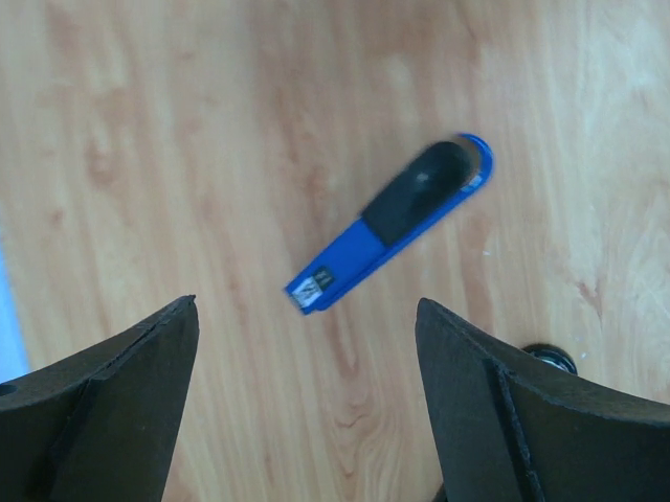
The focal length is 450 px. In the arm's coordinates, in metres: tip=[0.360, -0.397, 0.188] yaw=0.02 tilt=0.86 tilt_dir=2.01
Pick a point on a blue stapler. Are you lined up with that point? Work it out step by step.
Blue stapler: pixel (445, 175)
Spot straight below the gripper: (413, 255)
Gap right in the image ≈ 0.028 m
Gap up in the image ≈ 0.047 m
Image right, in the arm's axes = (cos(yaw), sin(yaw)) = (cos(0.02), sin(0.02)) = (1.000, 0.020)
Image up, in the arm's axes = (-sin(yaw), cos(yaw)) = (-0.020, 1.000)
Move = gap right × image right + gap up × image up = 0.028 × (1.000, 0.020) + 0.047 × (-0.020, 1.000) = (0.027, 0.048) m
Target = tip + move = (0.360, -0.397) + (0.027, 0.048) = (0.387, -0.349) m
Length of the move = √(0.027² + 0.048²) = 0.055 m
Lined up (within 0.02 m)? 0.055 ≥ 0.02, so no
